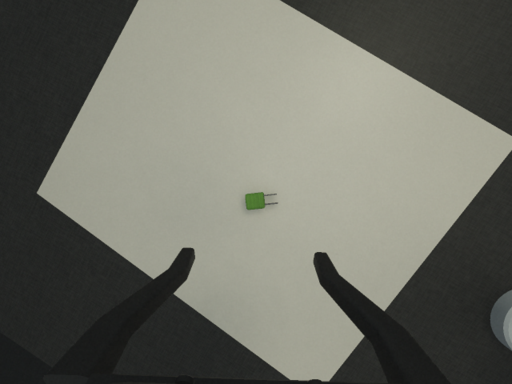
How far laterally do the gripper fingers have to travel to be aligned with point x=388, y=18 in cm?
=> 17.1 cm right
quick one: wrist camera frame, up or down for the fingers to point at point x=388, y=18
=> Up
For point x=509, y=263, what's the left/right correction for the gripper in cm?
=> 32.9 cm right
